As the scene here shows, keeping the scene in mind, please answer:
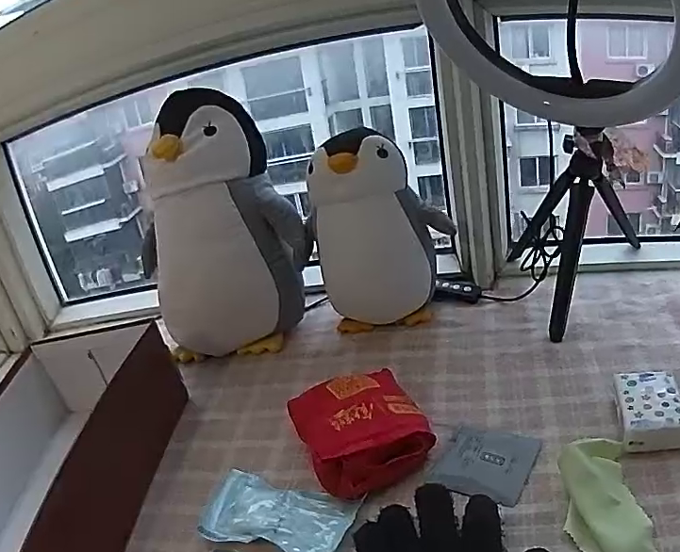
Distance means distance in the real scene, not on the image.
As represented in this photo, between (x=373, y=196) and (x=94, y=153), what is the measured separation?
0.437m

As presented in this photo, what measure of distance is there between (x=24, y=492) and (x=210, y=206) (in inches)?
14.37

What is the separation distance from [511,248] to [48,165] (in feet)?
2.206

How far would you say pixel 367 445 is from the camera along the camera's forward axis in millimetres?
432

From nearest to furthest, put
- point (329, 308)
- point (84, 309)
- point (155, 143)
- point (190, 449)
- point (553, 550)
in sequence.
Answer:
1. point (553, 550)
2. point (190, 449)
3. point (155, 143)
4. point (329, 308)
5. point (84, 309)

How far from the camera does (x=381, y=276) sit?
60.9 centimetres

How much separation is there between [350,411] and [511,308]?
0.835 feet

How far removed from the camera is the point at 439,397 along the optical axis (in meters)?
0.521

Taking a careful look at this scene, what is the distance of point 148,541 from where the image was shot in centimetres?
44.7

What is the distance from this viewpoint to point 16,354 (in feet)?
2.757

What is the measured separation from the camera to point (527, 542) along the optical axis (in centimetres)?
35.8

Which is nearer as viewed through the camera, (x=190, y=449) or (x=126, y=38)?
(x=190, y=449)

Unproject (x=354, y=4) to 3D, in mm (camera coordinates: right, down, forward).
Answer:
(-2, -276, 549)

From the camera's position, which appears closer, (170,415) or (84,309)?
(170,415)

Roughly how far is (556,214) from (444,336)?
7.15 inches

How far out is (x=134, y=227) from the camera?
812mm

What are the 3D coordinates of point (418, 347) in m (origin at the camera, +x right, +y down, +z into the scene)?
(0.081, 0.074, 0.597)

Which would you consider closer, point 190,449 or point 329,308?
point 190,449

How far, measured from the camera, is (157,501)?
490 millimetres

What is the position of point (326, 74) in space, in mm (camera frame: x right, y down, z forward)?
(-26, -234, 656)

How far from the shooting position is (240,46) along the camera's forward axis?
0.615 meters

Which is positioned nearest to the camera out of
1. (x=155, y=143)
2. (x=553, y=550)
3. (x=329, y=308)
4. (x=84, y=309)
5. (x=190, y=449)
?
(x=553, y=550)

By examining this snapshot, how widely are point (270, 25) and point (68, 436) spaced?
492mm
